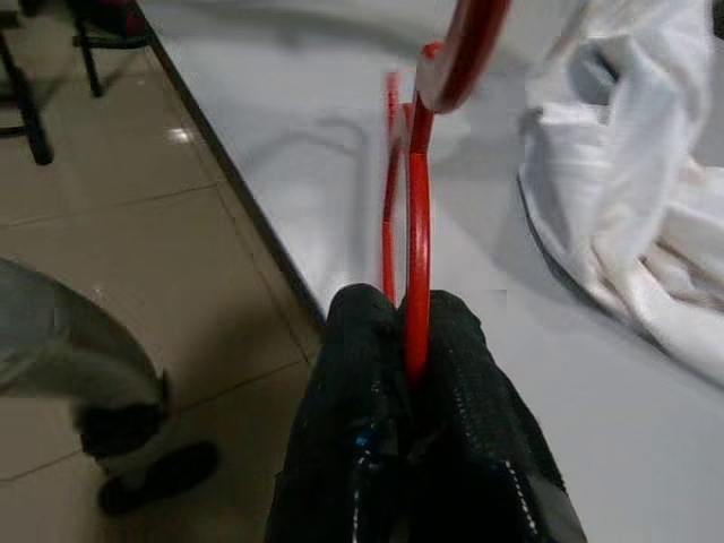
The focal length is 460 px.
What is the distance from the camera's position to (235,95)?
266 mm

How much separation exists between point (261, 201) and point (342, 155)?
5.9 centimetres

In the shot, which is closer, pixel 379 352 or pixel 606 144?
pixel 379 352

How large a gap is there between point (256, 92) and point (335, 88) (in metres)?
0.05

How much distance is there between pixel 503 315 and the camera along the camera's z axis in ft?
0.68

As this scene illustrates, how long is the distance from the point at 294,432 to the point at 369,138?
0.744 feet

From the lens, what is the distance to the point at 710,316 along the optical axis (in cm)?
21.8

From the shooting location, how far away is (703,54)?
10.03 inches

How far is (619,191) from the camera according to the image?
8.75 inches

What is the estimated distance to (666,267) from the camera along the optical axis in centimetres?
23.5

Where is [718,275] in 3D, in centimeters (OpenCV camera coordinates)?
(17.7, 0.4, 22.5)

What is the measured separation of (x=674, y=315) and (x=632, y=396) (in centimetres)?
4.8

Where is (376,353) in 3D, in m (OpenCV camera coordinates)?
(0.002, 0.013, 0.067)

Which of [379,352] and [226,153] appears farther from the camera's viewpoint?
[226,153]

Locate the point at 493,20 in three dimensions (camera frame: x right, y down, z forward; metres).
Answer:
(0.017, -0.031, 0.057)

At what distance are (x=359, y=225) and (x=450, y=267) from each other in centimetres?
4.9

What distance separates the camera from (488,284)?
8.56 inches

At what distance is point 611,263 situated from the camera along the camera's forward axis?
0.21 metres

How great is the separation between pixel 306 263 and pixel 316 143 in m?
0.09

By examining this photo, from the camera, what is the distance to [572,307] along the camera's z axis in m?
0.22
